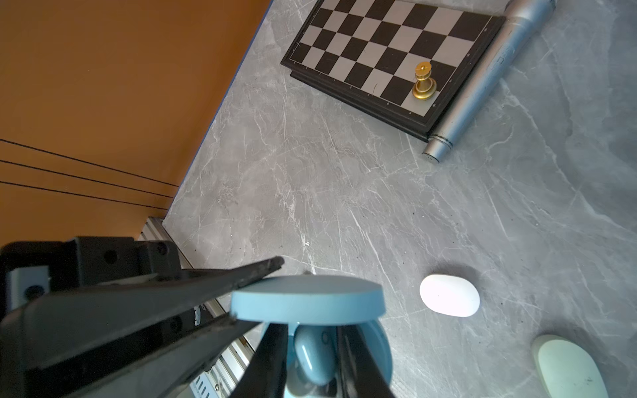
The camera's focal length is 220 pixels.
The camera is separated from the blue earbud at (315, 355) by 0.077 meters.
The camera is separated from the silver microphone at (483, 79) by 0.279 meters.
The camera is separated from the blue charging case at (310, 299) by 0.070 meters.
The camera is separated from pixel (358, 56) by 0.365 meters.
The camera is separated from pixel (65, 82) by 0.409 meters.
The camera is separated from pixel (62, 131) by 0.432 meters.
